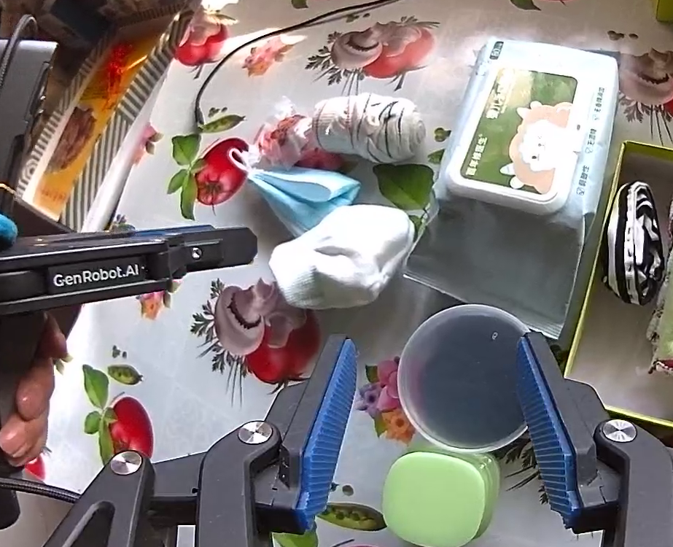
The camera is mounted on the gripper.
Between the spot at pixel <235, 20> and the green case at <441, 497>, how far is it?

50.1 cm.

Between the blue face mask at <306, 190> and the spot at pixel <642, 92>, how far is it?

25.6 cm.

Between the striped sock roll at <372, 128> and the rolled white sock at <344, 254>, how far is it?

8.9 cm.

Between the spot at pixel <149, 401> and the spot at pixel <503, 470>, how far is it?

29.1 cm.

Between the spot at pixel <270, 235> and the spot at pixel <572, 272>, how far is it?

22.6 cm.

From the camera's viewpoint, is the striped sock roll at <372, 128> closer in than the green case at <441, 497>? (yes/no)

No.

